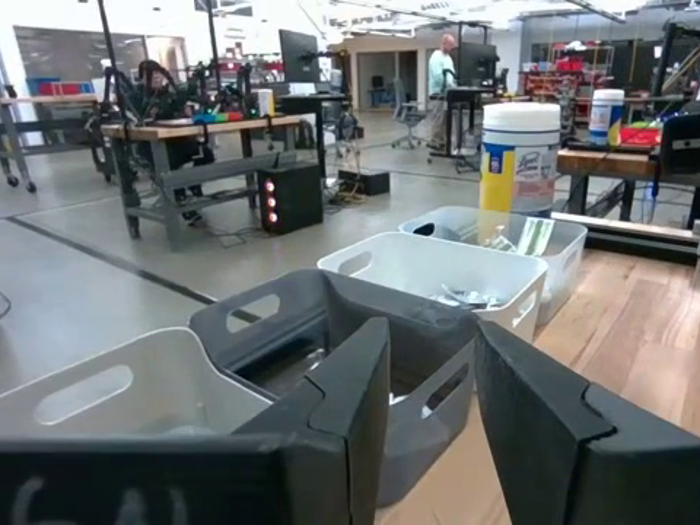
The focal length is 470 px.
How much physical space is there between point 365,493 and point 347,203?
443.7 centimetres

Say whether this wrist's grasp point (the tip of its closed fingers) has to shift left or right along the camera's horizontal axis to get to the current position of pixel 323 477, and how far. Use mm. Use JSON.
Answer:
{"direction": "left", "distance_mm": 23}

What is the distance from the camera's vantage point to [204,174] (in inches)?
132.93

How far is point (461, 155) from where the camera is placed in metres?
5.307

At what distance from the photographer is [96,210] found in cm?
463.8

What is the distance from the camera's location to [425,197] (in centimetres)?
451.3

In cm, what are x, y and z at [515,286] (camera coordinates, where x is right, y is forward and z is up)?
(16.9, 46.7, -2.5)

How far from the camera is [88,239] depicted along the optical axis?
3738mm

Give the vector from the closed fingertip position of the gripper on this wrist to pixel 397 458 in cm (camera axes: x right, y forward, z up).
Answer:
(0.8, 17.6, -9.9)

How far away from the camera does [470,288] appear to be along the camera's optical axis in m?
0.502

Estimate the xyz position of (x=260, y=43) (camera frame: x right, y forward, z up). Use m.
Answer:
(-0.879, 4.799, 2.182)

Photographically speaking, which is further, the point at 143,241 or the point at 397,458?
the point at 143,241

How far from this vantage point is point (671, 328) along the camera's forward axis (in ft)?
1.488

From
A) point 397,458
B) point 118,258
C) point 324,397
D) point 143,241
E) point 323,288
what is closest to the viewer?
point 324,397

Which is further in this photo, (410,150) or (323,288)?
(410,150)

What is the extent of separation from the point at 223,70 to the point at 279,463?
4435 millimetres

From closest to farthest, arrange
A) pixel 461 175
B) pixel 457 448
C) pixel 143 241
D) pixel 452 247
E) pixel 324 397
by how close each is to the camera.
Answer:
pixel 324 397, pixel 457 448, pixel 452 247, pixel 143 241, pixel 461 175

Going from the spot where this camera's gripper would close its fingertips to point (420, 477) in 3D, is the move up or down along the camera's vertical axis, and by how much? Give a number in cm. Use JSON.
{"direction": "down", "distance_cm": 12.2}

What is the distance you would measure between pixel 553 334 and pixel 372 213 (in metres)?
3.660

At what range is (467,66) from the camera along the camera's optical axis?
15.910 feet

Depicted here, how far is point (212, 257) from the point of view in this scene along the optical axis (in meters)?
3.235

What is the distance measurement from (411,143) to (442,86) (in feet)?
2.617

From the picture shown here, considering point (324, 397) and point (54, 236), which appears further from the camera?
point (54, 236)

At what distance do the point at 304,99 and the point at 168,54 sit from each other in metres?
1.841

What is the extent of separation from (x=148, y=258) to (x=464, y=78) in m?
3.585

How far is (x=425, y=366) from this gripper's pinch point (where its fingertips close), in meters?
0.297

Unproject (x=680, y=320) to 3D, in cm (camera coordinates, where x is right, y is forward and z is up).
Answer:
(35.4, 47.1, -6.2)
